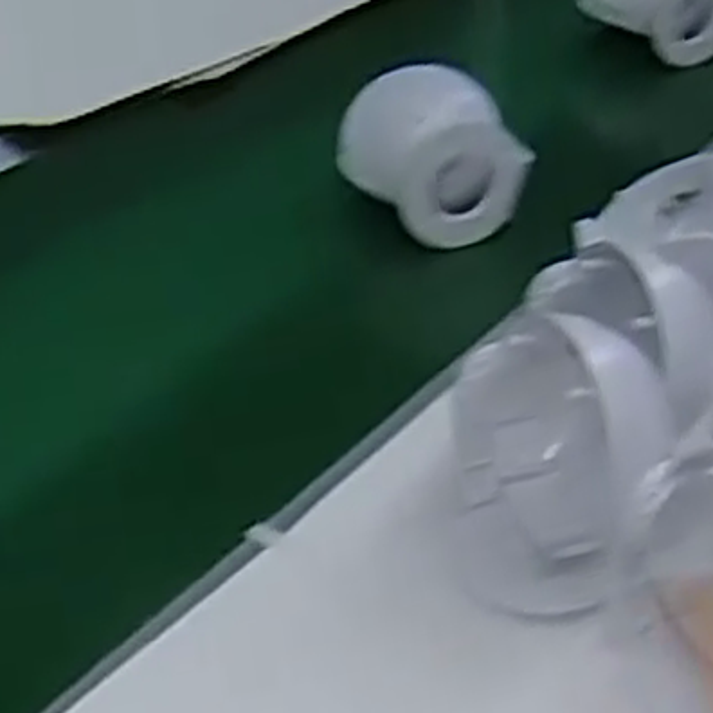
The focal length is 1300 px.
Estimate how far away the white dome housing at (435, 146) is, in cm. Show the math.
Edges: (360, 89), (510, 220)
Actual size ≈ 13.5 cm
Size in pixels = √((510 − 360)² + (220 − 89)²) = 199 px
Distance = focal length × actual size / size in pixels = 1300 × 13.5 / 199 = 88.2 cm
